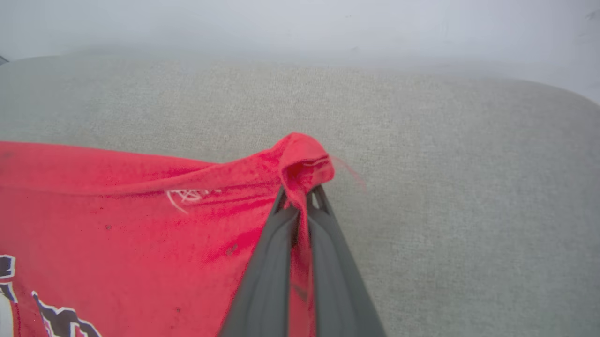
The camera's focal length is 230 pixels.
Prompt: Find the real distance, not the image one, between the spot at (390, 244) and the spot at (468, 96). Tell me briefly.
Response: Around 8.3 inches, point to point.

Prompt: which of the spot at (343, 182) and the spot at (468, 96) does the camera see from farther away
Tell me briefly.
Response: The spot at (468, 96) sits farther back.

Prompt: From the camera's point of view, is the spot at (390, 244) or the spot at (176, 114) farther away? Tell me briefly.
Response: The spot at (176, 114) is the farther one.

